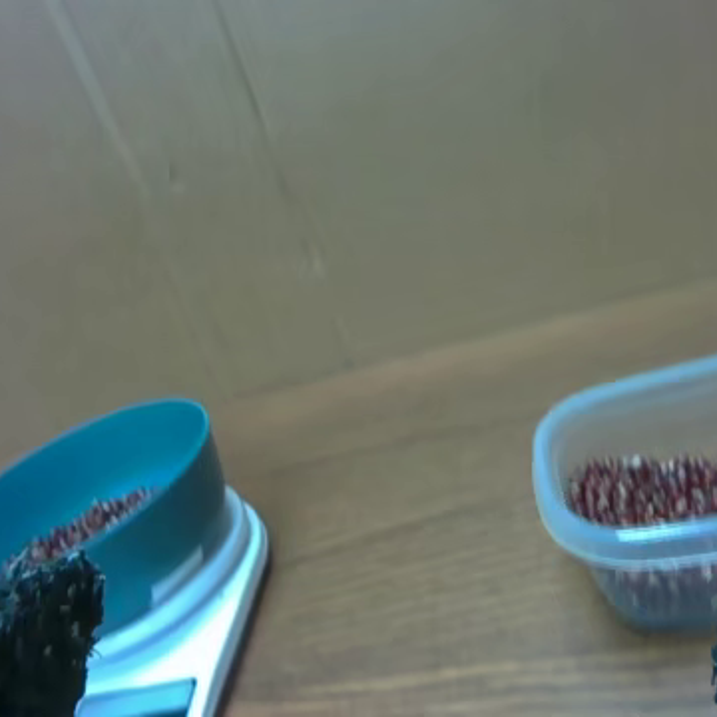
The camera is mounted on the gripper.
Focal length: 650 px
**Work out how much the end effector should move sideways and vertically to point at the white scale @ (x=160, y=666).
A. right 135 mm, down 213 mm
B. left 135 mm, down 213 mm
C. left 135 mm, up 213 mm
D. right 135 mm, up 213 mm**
B.

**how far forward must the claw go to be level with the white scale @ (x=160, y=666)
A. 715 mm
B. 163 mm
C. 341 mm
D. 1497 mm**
B.

